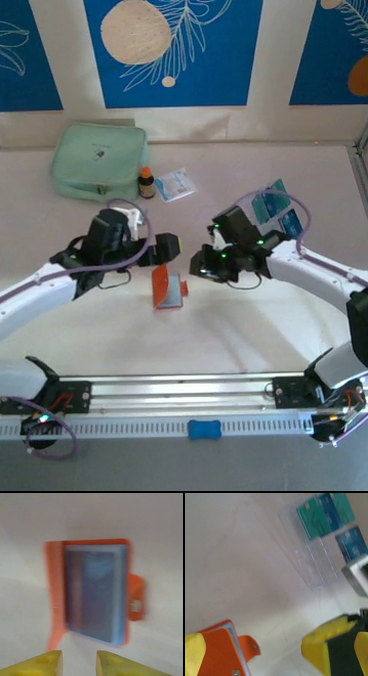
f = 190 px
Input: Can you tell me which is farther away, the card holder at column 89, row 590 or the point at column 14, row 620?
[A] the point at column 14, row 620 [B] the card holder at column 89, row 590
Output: [A]
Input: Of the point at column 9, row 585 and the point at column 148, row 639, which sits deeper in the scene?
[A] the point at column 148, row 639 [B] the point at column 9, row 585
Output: [B]
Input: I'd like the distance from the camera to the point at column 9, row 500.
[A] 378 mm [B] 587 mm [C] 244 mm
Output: [C]
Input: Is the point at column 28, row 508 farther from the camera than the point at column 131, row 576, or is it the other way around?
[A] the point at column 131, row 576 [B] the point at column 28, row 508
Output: [B]
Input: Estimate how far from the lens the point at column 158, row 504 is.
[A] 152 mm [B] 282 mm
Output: [A]
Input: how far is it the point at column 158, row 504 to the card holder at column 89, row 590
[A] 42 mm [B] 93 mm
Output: [B]
